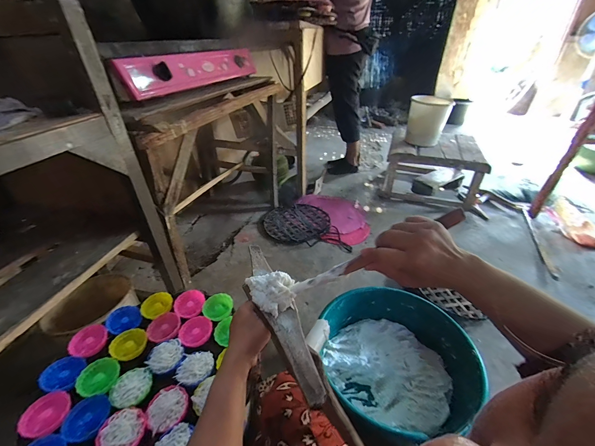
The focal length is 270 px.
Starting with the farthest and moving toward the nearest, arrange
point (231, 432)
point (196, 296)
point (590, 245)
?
point (590, 245), point (196, 296), point (231, 432)

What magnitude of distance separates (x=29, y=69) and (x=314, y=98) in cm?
233.6

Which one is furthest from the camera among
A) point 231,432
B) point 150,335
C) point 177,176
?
point 177,176

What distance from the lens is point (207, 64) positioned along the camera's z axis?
964mm

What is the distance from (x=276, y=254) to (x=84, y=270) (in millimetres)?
793

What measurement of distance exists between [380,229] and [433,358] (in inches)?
30.23

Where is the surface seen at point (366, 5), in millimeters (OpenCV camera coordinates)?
(378, -1186, 1488)

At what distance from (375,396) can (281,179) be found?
1405 millimetres

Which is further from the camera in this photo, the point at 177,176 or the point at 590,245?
the point at 590,245

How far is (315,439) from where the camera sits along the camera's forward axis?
0.509m

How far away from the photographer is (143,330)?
538 mm

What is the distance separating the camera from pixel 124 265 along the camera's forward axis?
1288 millimetres

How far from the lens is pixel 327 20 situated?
4.270 feet

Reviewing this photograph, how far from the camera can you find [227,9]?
1.000 metres

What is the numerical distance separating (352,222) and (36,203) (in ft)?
4.324

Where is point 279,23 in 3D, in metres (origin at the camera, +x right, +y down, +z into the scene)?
(-0.082, -0.907, 1.243)

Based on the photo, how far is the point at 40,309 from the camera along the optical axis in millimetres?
518

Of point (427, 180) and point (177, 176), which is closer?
point (177, 176)

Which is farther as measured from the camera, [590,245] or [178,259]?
[590,245]

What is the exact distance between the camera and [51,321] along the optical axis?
0.786 meters

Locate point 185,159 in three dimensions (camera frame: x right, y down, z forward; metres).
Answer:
(-0.348, -0.198, 0.850)

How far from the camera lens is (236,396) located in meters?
0.340

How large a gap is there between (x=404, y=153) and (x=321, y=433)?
1539 millimetres
